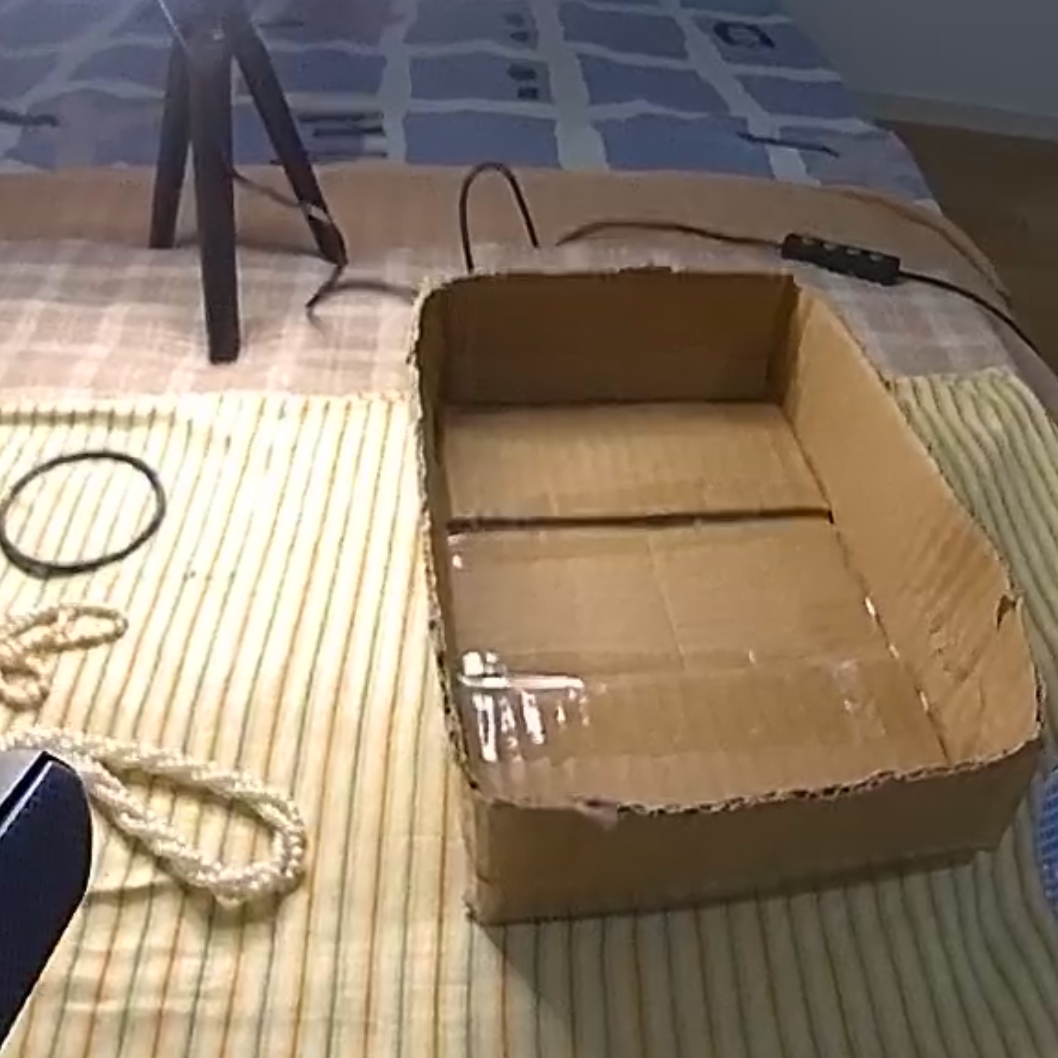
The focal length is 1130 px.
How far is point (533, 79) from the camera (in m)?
0.906
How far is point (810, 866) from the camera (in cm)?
29.1
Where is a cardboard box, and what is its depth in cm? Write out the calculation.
Position in the image: (726, 630)
Opposite edges: (436, 605), (991, 546)
Size in pixels = sqrt((991 - 436)^2 + (605 - 546)^2) = 558 px
Actual size ≈ 18.9 cm
Distance from the camera = focal length * actual size / size in pixels = 1130 * 18.9 / 558 = 38.3 cm
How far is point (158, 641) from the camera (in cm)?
36.5
